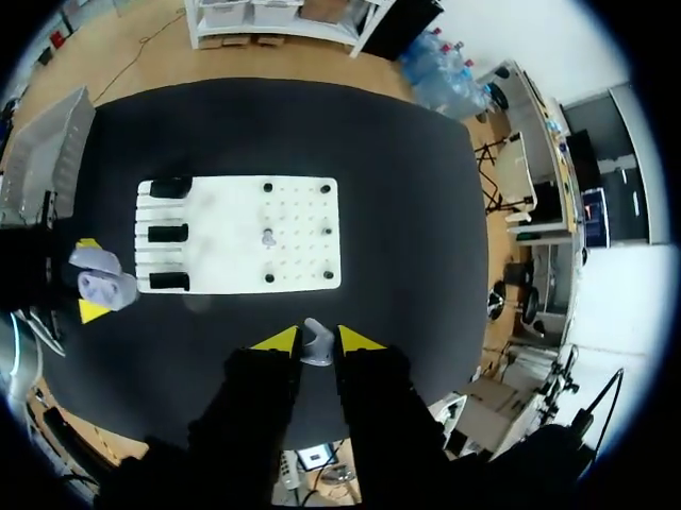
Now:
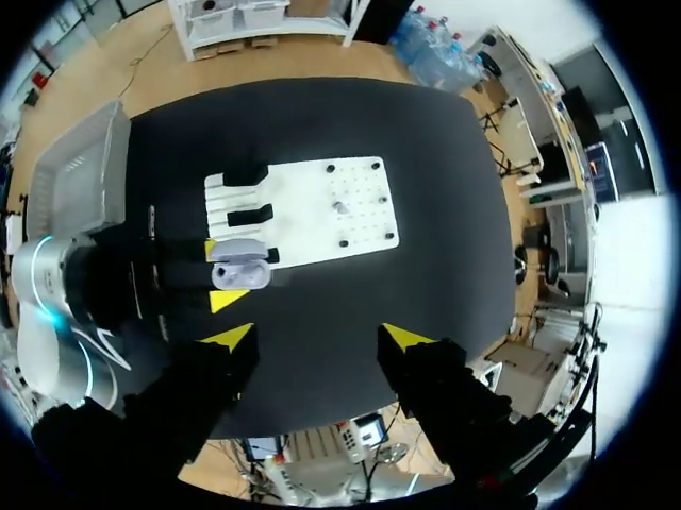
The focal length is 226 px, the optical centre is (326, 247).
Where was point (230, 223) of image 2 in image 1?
[149, 238]
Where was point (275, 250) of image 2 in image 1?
[185, 274]
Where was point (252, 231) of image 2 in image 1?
[173, 249]
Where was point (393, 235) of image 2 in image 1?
[332, 274]
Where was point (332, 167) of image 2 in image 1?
[269, 186]
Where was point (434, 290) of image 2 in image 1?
[379, 341]
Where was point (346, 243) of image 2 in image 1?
[272, 278]
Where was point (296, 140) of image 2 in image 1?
[238, 150]
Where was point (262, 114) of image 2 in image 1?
[210, 116]
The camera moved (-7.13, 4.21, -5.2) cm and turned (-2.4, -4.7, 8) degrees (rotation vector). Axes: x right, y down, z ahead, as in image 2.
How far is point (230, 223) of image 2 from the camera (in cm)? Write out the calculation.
Same point in image 1: (149, 238)
Lens distortion: too large to triangulate
Depth ~ 28.7 cm
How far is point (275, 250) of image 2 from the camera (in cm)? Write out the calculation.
Same point in image 1: (185, 274)
Lens distortion: too large to triangulate
Depth ~ 28.7 cm
